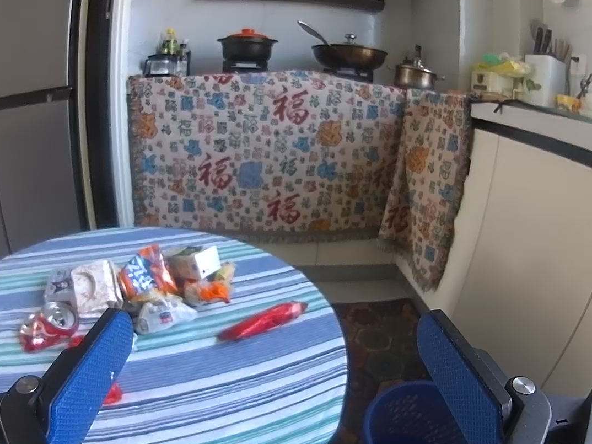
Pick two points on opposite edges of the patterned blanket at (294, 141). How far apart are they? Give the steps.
True size: about 60.2 cm
Endpoints: (277, 240), (307, 72)
Size in pixels = sqrt((307 - 277)^2 + (240 - 72)^2) = 171 px
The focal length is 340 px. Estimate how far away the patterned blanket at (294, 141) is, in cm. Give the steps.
Distance from the camera = focal length * true size / size in pixels = 340 * 60.2 / 171 = 119.7 cm
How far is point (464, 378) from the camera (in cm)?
7.6
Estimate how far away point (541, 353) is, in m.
0.517
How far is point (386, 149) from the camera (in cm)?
114.4
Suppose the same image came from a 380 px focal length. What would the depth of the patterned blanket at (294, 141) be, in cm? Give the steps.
Distance from the camera = focal length * true size / size in pixels = 380 * 60.2 / 171 = 133.8 cm
